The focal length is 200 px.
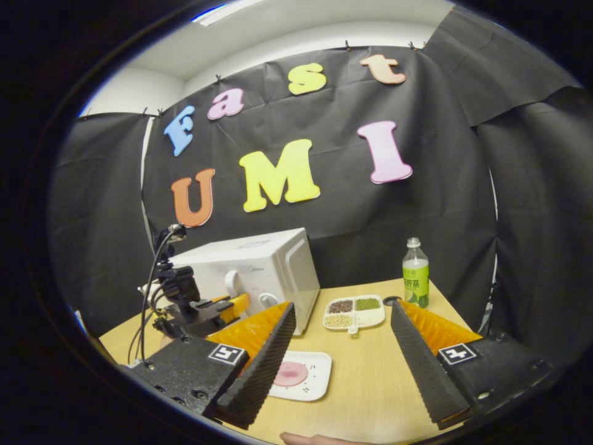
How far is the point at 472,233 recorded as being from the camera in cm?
52.0

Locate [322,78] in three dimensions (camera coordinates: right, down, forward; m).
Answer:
(0.071, -0.802, 0.716)

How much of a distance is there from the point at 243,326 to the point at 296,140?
0.810 meters

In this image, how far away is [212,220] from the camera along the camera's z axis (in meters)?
0.891

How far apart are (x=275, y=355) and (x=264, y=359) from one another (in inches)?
0.74

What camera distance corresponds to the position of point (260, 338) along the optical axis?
0.315ft

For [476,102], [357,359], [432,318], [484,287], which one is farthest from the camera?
[484,287]

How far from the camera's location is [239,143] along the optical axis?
2.780ft

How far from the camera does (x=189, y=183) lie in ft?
2.957

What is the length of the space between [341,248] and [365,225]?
0.437 feet

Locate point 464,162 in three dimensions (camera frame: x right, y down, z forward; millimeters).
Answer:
(617, -271, 513)

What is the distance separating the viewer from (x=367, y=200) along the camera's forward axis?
26.36 inches

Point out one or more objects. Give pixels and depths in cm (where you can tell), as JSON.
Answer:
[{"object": "white tray", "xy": [301, 376]}, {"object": "bean dish", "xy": [353, 312], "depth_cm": 45.0}, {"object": "microwave", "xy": [254, 271], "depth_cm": 39.5}]

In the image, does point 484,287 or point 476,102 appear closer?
point 476,102

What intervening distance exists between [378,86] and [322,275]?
3.197ft

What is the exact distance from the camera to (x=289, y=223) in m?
0.784

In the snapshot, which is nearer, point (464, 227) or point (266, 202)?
point (464, 227)

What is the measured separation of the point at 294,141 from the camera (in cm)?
77.3
